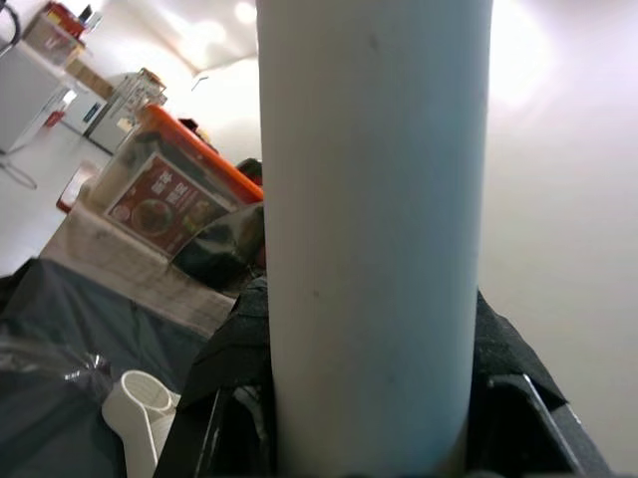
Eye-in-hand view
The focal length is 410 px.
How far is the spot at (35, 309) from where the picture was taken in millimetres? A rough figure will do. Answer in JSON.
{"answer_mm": 465}
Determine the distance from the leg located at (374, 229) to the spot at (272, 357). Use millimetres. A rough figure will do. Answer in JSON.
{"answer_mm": 25}
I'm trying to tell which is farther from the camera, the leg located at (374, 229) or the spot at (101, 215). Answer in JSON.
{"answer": "spot at (101, 215)"}
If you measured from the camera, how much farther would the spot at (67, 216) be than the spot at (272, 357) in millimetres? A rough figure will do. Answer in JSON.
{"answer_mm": 812}
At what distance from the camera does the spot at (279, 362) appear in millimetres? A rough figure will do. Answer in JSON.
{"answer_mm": 60}
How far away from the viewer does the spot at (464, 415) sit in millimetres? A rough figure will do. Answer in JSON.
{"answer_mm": 61}
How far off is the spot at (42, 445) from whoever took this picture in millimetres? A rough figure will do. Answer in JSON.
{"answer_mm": 320}
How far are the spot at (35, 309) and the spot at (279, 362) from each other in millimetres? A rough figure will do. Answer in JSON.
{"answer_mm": 522}
